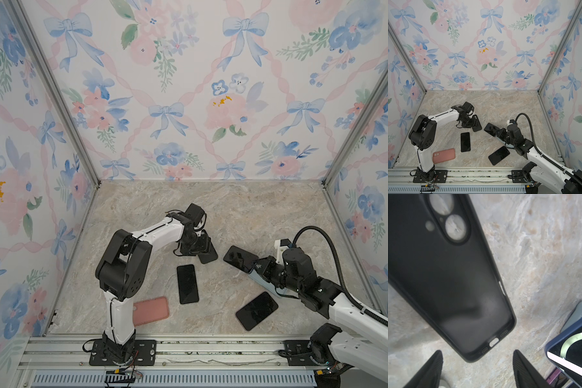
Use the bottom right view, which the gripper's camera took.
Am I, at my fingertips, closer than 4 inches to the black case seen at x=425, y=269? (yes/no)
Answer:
Yes
